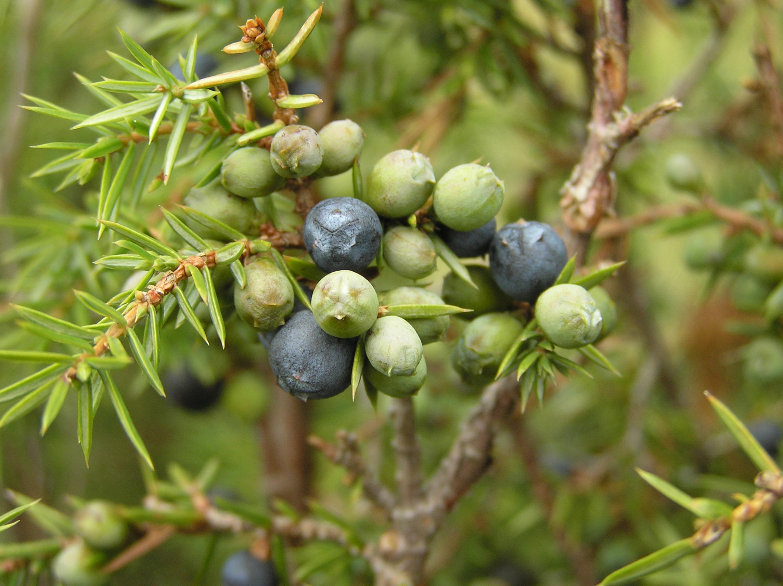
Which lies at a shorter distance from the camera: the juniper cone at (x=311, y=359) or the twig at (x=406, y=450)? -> Going with the juniper cone.
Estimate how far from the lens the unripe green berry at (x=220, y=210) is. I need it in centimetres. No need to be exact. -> Roughly 8 centimetres from the viewpoint.
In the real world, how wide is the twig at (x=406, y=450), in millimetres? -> 3 millimetres
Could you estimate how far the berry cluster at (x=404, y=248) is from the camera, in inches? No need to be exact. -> Depth: 3 inches.
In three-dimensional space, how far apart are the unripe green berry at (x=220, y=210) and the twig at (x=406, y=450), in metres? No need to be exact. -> 0.04 metres or so.
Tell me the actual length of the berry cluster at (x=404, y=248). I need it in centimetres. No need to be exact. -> I make the berry cluster at (x=404, y=248) about 4 centimetres.
